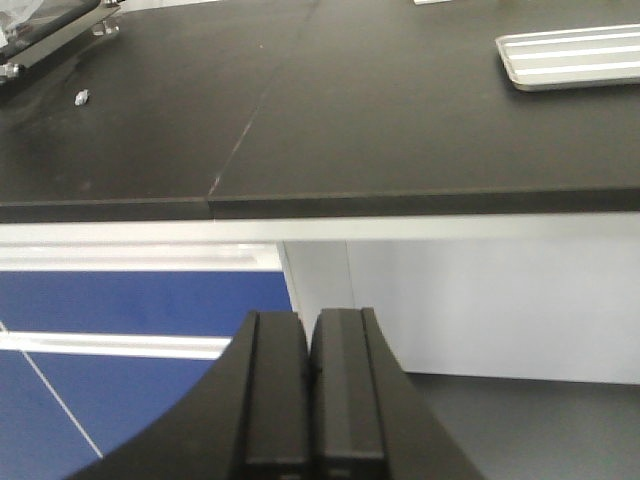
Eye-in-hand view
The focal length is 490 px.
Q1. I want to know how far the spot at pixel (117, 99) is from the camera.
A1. Maybe 64.8 cm.

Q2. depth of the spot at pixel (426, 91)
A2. Maybe 52.0 cm.

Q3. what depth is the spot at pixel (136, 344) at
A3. The spot at pixel (136, 344) sits about 61.7 cm away.

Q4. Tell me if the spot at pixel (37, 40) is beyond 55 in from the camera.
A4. nope

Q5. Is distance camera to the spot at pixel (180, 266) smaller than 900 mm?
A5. yep

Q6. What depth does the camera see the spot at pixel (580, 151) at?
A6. Estimated at 38.7 cm.

